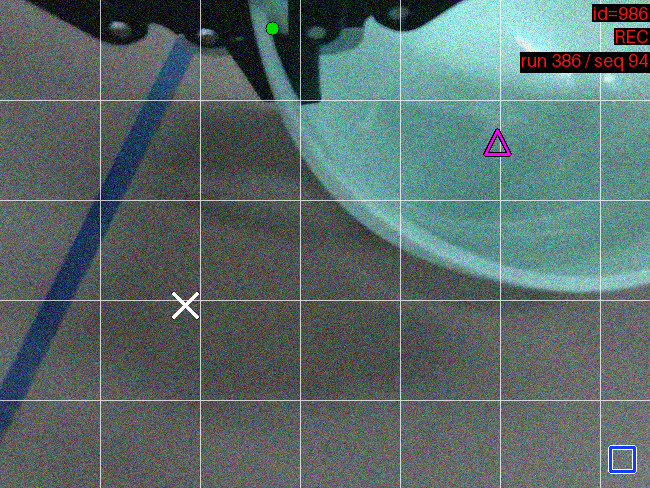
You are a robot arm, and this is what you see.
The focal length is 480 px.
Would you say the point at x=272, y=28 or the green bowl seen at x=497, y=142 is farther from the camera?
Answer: the green bowl seen at x=497, y=142
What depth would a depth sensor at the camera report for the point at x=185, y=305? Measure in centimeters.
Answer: 17.8 cm
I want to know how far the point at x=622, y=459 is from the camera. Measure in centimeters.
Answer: 16.6 cm
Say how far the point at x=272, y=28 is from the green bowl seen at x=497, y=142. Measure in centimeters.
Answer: 10.6 cm
